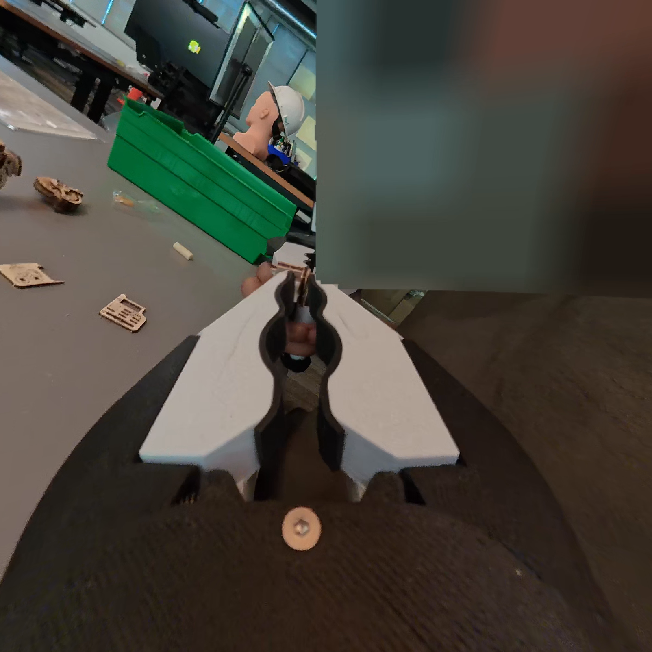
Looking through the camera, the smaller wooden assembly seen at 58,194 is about 28.6 centimetres away.
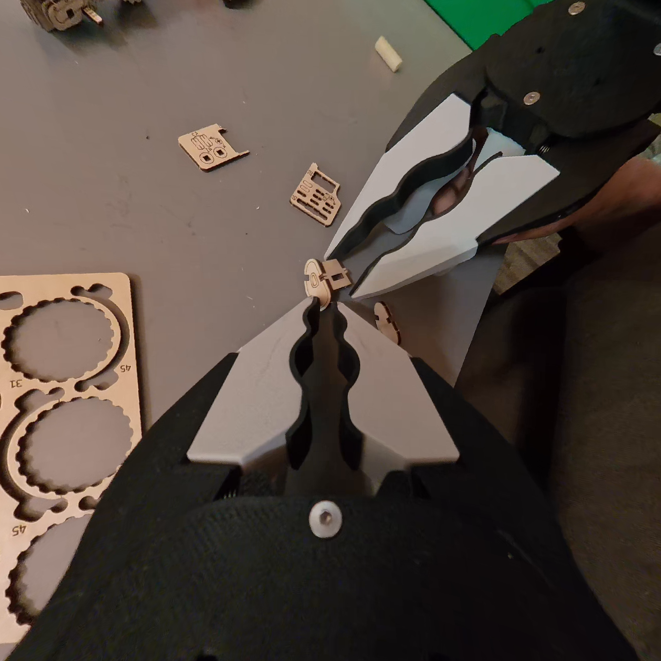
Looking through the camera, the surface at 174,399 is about 12.2 centimetres away.
